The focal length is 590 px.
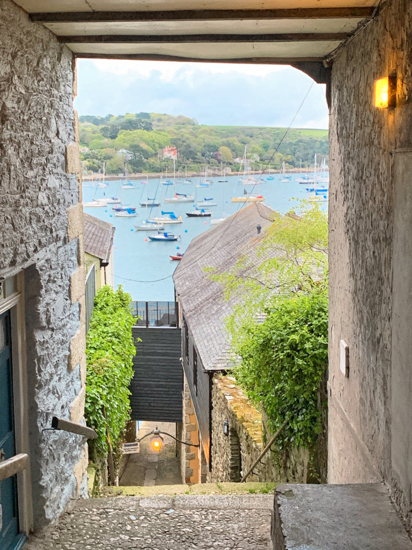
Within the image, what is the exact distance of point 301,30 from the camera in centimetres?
413

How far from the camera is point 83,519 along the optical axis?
14.4ft

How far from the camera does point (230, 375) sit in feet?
35.8

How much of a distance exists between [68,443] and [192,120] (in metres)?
54.3

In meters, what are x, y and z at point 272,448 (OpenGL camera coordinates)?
(0.80, -2.10, -7.19)

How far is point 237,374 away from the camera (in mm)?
8875

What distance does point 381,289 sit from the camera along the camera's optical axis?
11.6ft

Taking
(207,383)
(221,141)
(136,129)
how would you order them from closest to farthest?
(207,383), (221,141), (136,129)

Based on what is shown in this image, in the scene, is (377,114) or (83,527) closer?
(377,114)

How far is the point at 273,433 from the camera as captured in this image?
7.02 metres

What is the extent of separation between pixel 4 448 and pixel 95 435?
1.20 m

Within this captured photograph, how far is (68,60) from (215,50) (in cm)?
115

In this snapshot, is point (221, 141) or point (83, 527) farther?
point (221, 141)

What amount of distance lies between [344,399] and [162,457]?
54.9 feet

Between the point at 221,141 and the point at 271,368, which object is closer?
the point at 271,368

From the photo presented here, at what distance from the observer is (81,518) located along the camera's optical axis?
4.39 metres

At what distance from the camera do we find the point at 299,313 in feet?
22.3

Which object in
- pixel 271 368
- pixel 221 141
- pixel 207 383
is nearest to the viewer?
pixel 271 368

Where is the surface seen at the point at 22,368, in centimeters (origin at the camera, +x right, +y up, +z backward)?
(-120, -61, -388)

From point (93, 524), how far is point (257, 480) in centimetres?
444

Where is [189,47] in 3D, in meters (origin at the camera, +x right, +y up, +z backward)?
(-0.13, 1.75, -4.57)

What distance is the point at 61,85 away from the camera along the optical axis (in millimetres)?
4305

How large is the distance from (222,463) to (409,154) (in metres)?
8.52
